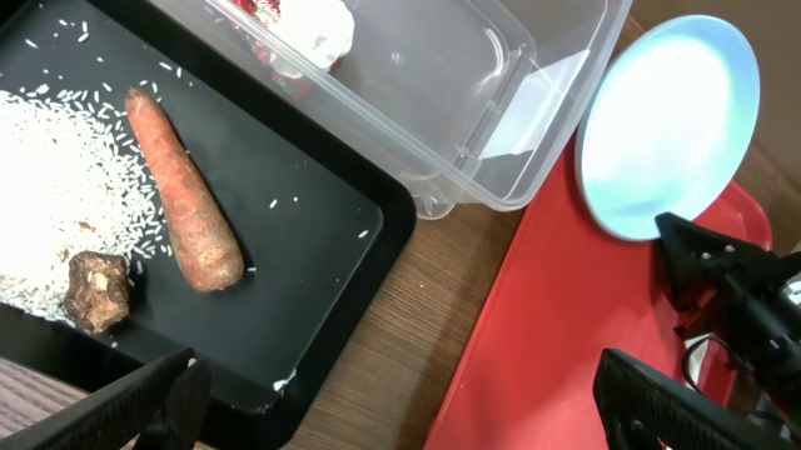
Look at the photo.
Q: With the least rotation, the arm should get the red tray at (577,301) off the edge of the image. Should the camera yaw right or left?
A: Left
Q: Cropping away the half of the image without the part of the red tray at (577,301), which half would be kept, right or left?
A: Right
